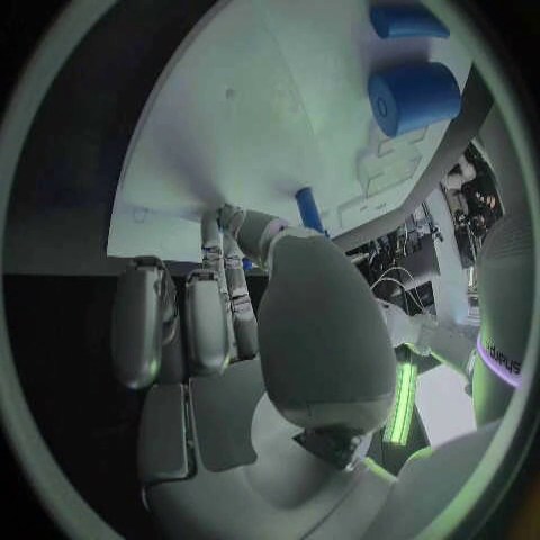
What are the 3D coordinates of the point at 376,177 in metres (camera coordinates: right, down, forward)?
(0.108, -0.072, 0.116)

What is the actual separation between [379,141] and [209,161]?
0.130 metres

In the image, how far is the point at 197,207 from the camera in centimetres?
11.6

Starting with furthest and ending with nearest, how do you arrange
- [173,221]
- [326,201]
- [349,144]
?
1. [326,201]
2. [173,221]
3. [349,144]

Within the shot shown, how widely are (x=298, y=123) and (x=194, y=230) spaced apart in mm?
133

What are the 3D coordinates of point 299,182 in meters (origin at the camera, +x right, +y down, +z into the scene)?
(0.029, -0.061, 0.125)

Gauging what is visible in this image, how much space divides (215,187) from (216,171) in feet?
0.046

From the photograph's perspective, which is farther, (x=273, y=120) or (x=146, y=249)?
(x=146, y=249)

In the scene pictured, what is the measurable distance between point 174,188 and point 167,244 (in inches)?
3.74

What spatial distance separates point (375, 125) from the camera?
0.251 ft

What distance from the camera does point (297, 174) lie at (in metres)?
0.114

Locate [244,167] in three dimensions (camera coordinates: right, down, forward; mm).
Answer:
(-15, -55, 94)

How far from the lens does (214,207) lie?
0.123 m

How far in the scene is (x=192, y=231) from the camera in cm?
15.7

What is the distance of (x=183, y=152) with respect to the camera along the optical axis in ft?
0.225

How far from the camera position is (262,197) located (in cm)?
13.0

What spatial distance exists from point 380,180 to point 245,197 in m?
0.141

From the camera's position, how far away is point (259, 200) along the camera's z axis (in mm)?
133

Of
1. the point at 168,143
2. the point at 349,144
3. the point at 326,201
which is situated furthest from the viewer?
the point at 326,201

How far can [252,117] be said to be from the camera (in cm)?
6.4

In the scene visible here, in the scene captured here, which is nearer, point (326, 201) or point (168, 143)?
point (168, 143)

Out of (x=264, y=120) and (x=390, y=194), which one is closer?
(x=264, y=120)
